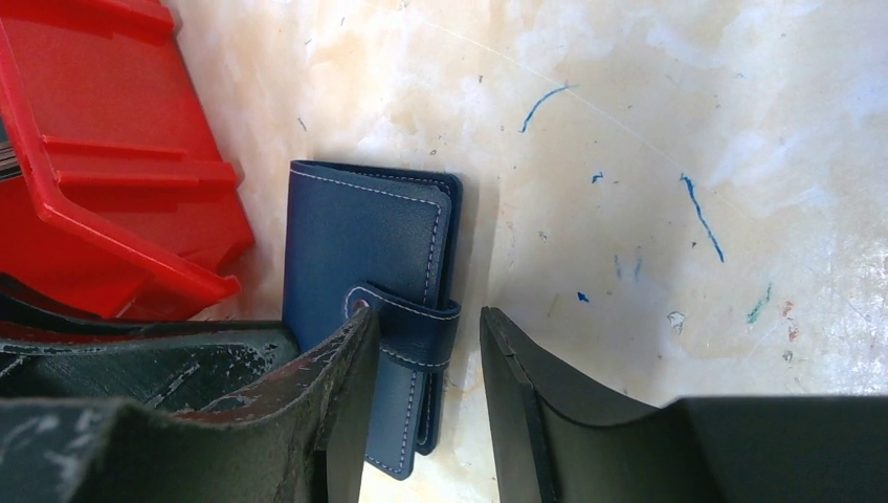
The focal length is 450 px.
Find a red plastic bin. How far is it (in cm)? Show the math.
Pixel: (125, 227)
Endpoints: (19, 159), (221, 159)
Apparent span = 221 - 19 = 202 px
Actual span ≈ 7.6 cm
Depth = focal length * actual span / apparent span = 450 * 7.6 / 202 = 16.9 cm
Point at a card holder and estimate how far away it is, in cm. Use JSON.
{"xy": [371, 215], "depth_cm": 15.7}
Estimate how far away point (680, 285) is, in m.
0.122
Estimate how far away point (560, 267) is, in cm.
13.9
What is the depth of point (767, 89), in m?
0.108
